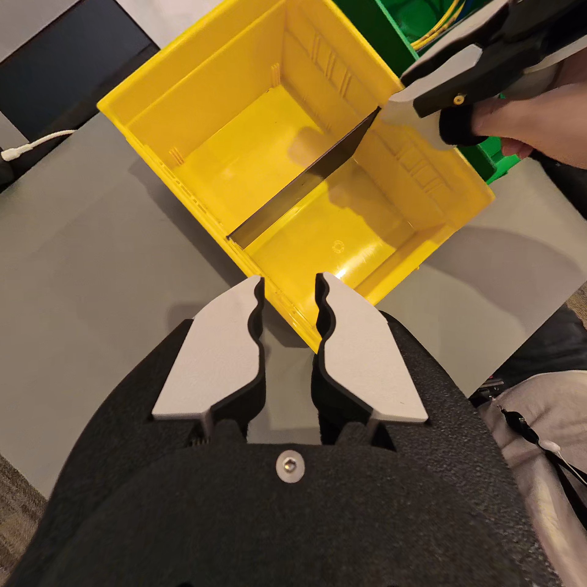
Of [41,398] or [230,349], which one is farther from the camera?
[41,398]

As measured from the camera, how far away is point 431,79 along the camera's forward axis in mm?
176

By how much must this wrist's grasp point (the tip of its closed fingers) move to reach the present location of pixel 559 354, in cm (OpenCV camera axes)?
(48.8, 12.1, 30.6)

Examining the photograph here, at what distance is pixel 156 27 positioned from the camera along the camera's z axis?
11.83 inches

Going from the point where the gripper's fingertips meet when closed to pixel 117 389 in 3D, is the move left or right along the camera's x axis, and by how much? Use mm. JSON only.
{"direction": "left", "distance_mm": 47}

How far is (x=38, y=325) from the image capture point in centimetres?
29.2

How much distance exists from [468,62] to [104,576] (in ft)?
0.846

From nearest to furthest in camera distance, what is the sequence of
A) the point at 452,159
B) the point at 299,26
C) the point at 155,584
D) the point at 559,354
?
the point at 155,584 < the point at 452,159 < the point at 299,26 < the point at 559,354

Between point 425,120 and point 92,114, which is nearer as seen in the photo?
point 425,120

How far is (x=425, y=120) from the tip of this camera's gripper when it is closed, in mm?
173

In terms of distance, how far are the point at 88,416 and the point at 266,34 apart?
46.2 cm

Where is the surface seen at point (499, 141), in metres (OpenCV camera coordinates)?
(0.274, -0.202, 0.327)

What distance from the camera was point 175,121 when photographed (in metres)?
0.253

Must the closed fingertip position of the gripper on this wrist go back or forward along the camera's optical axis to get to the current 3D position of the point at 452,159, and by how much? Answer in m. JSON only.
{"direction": "forward", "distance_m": 0.076}

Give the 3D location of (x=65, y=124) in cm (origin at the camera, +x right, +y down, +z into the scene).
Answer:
(-27.5, -20.4, 29.7)

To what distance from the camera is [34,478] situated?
0.947ft

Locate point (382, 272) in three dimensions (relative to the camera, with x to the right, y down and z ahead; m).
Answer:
(0.103, -0.024, 0.286)

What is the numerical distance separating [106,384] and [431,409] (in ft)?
1.169

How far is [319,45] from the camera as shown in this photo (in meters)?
0.239

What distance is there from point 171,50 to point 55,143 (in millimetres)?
212

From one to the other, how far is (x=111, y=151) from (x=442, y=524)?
41.5 cm

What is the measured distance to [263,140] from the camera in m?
0.308

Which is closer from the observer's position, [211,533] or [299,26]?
[211,533]

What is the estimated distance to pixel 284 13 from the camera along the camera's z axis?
0.786 ft

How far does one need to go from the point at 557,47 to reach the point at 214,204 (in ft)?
0.958

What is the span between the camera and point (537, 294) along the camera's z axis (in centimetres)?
32.9

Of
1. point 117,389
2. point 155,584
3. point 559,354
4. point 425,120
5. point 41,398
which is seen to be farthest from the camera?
point 559,354
